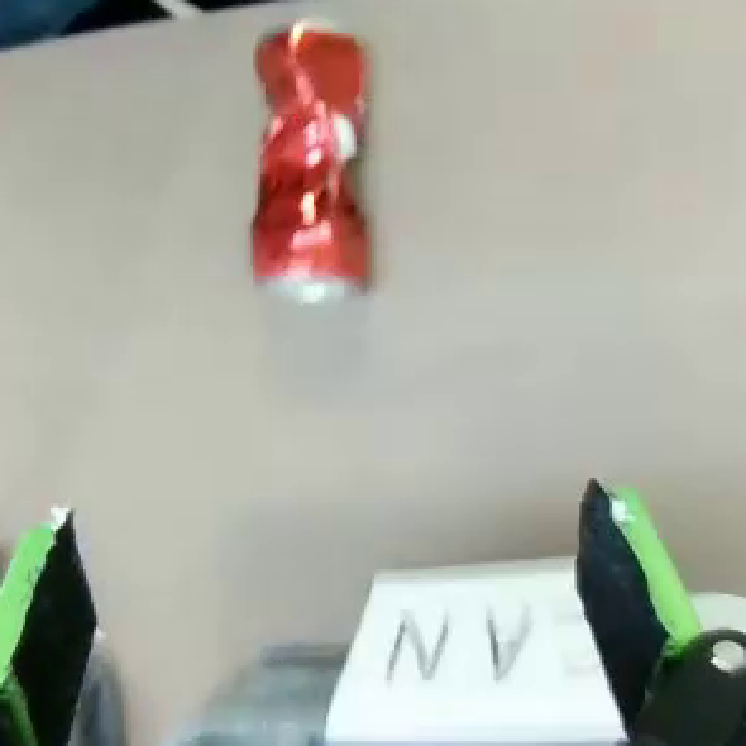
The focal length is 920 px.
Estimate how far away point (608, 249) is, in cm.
42.0
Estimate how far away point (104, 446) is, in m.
0.478
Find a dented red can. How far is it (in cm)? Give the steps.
Position in the image: (312, 195)
Endpoints: (258, 161), (354, 159)
Apparent size = √((354 − 258)² + (161 − 159)²) = 96 px
Physical size ≈ 4.5 cm
Distance = focal length × physical size / apparent size = 920 × 4.5 / 96 = 43.1 cm
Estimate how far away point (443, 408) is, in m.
0.432
